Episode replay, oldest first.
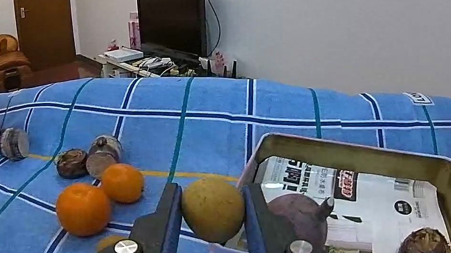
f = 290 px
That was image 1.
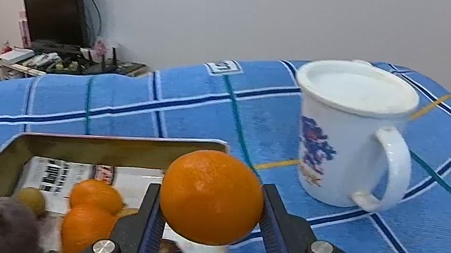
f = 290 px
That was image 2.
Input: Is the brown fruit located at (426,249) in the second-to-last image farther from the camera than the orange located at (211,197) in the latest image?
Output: yes
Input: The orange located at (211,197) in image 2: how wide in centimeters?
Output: 3.8
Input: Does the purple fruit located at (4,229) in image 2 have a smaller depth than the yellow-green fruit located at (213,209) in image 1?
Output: no
